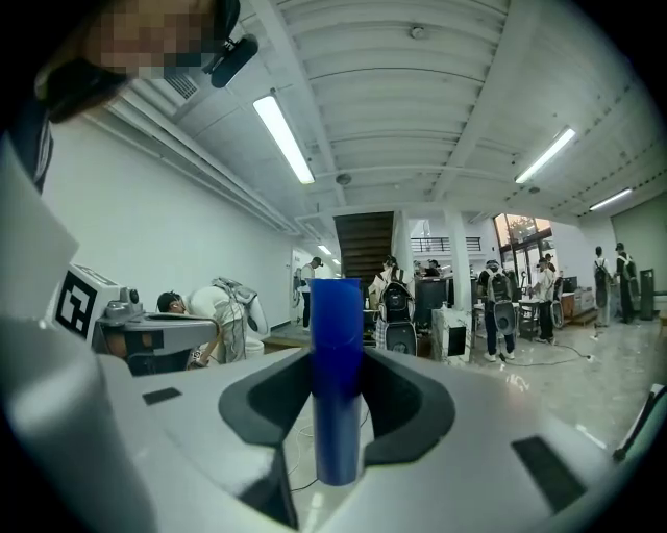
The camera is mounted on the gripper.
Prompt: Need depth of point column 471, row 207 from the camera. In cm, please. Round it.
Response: 235

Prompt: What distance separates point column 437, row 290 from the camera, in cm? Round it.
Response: 269

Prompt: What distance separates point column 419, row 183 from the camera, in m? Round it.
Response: 2.31

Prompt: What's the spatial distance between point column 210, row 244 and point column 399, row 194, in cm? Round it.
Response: 327

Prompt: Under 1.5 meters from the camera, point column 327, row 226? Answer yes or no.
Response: No

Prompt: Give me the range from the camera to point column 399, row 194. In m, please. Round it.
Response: 2.64

